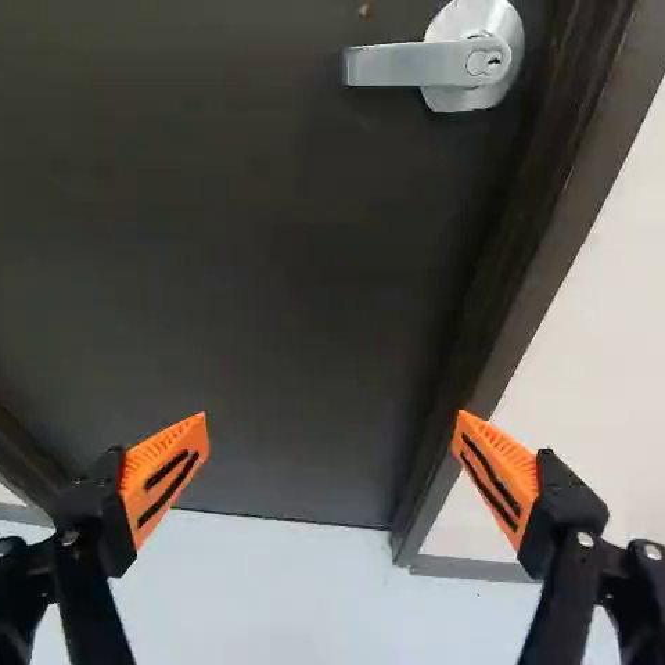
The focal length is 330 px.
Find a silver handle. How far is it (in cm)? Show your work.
Location: (467, 63)
Edge pixels: (344, 71), (510, 59)
Size in pixels = √((510 - 344)² + (71 - 59)²) = 166 px
Actual size ≈ 11.9 cm
Distance = focal length × actual size / size in pixels = 330 × 11.9 / 166 = 23.7 cm
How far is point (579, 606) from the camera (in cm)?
8.5
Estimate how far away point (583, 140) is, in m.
0.237
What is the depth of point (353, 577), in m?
0.777
